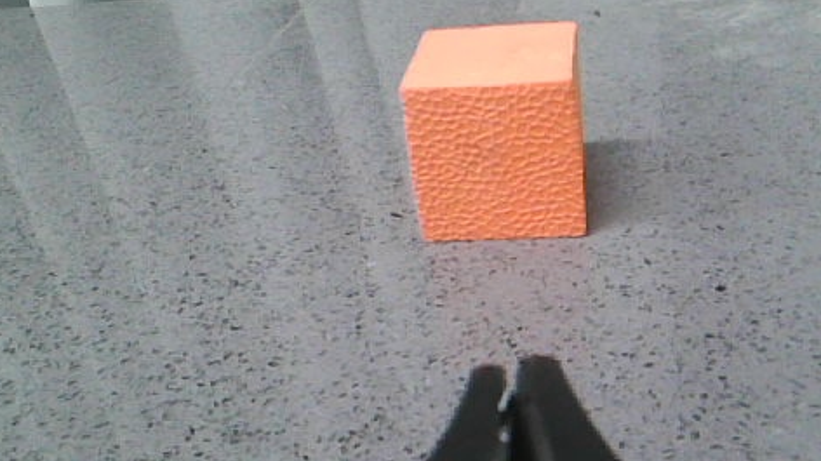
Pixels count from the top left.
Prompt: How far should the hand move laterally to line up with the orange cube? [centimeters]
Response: 1.1 centimetres left

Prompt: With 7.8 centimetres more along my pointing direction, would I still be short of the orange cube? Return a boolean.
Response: True

